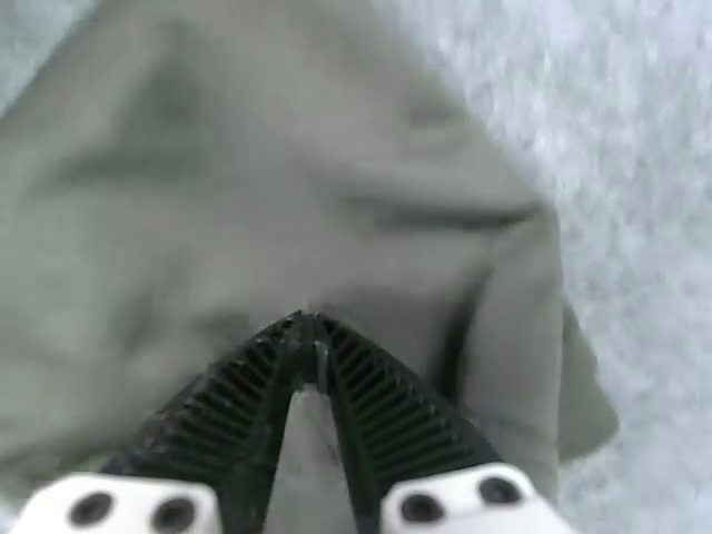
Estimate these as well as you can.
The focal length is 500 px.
What's the z-distance of the point at (x=293, y=329) from the camera in cm? A rough figure will do.
Answer: 12 centimeters
how far between the point at (x=251, y=257) and the olive fabric seen at (x=224, y=188)
Answer in cm. A rough figure will do.
Answer: 2 centimeters
From the camera's point of view, is the olive fabric seen at (x=224, y=188) more than 20 centimeters away? Reply YES or NO.
Answer: NO
Tell me how far into the scene the point at (x=241, y=175) sits, measured from the camera. Answer in cm. A rough figure will do.
Answer: 13 centimeters
From this vantage point, how far off is the point at (x=359, y=203) in cm? A rough figure will do.
Answer: 13 centimeters
